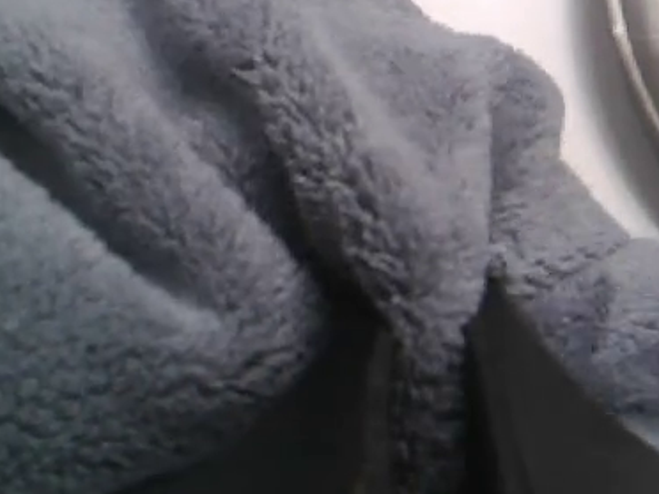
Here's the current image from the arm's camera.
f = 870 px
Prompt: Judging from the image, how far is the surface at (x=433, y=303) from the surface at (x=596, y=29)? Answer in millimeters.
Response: 200 millimeters

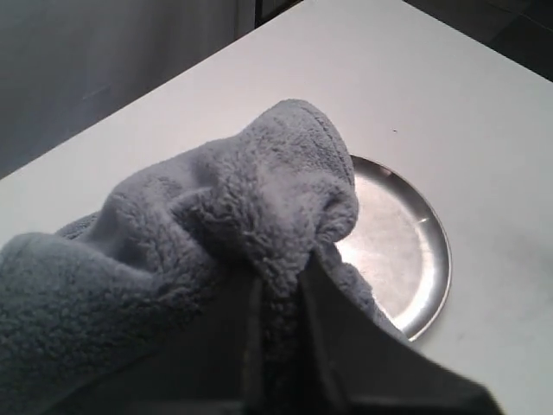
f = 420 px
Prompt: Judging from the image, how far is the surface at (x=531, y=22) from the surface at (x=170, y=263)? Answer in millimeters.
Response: 2474 millimeters

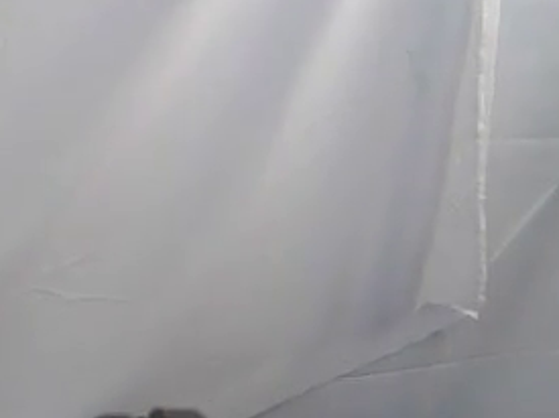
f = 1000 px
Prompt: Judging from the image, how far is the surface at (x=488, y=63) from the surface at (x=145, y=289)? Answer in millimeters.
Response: 414 millimeters

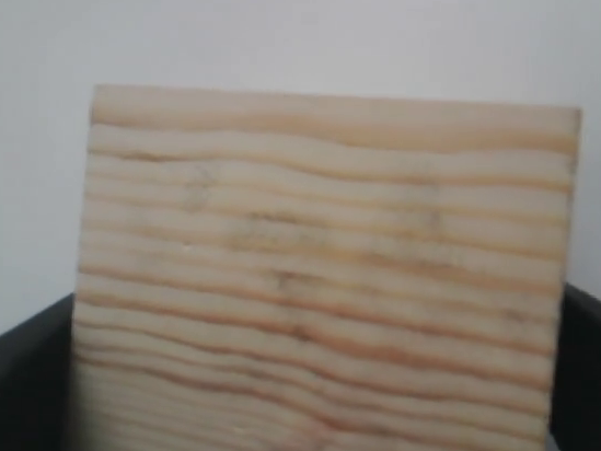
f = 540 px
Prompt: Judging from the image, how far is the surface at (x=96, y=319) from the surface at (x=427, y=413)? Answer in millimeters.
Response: 52 millimeters

